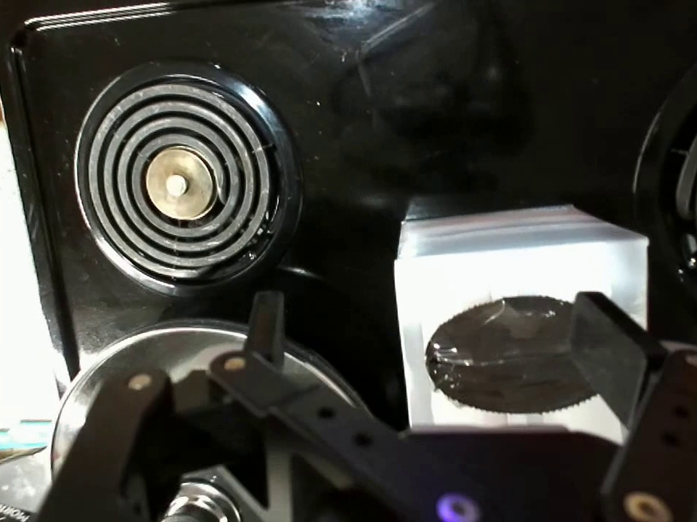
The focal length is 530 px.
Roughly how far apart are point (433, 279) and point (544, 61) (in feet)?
0.618

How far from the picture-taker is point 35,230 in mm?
430

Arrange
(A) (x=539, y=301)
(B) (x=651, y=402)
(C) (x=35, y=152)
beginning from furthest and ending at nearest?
(C) (x=35, y=152) > (A) (x=539, y=301) > (B) (x=651, y=402)

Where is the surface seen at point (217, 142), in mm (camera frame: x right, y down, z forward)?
(-97, -87, 389)

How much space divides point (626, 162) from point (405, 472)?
0.357 meters

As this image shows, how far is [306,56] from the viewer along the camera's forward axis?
0.377 metres

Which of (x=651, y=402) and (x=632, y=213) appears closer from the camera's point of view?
(x=651, y=402)

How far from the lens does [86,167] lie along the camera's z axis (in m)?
0.414

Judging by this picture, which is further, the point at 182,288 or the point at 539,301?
the point at 182,288

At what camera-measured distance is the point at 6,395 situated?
55.0 centimetres

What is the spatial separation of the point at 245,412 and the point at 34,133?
41.0cm

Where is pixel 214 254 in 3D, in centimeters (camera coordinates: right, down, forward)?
(-10.6, -0.5, 41.5)

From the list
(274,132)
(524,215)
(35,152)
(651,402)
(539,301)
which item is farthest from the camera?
(35,152)

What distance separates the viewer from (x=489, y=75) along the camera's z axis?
365 millimetres

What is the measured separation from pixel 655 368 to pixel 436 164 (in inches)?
10.87

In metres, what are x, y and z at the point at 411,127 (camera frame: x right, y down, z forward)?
(0.044, -0.095, 0.381)

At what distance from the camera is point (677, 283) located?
15.01 inches

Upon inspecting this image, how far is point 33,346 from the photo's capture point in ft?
1.738

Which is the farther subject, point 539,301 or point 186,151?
point 186,151

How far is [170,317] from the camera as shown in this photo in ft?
1.461

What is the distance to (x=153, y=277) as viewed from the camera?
1.416 ft

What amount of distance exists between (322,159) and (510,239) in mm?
164

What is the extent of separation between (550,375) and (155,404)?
8.90 inches
